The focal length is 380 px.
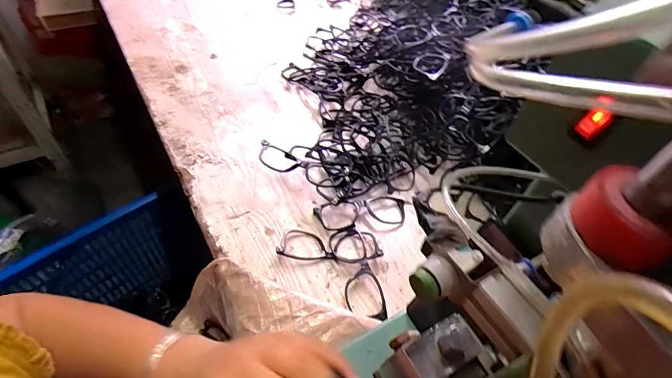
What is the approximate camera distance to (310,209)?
57.7 centimetres

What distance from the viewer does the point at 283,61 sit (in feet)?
2.539

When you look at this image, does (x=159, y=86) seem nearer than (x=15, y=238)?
Yes

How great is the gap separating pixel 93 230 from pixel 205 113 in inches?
19.28

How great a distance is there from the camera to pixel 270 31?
821 millimetres

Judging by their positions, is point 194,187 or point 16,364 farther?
point 194,187

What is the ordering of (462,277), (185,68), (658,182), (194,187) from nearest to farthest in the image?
1. (658,182)
2. (462,277)
3. (194,187)
4. (185,68)

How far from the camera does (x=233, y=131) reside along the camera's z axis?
0.662 metres

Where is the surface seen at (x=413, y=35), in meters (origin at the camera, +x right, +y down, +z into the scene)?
(0.133, -0.265, 0.657)

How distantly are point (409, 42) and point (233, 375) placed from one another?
58.8 cm

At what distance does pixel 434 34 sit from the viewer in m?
0.644

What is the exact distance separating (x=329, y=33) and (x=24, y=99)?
1.071 m

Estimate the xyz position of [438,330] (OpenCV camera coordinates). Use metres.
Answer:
(0.075, 0.104, 0.278)

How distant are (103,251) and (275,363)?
938 millimetres

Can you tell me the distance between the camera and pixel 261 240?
534 mm

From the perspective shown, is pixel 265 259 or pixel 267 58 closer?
pixel 265 259

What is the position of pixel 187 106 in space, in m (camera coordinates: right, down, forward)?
(-0.264, -0.146, 0.677)

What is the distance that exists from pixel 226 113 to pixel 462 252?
56.0 centimetres

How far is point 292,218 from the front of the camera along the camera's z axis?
568 mm

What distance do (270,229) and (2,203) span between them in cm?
123.8

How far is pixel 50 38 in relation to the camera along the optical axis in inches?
48.05

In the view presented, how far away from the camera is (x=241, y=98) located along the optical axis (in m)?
0.716

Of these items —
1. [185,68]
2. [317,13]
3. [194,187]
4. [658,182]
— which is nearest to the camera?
[658,182]
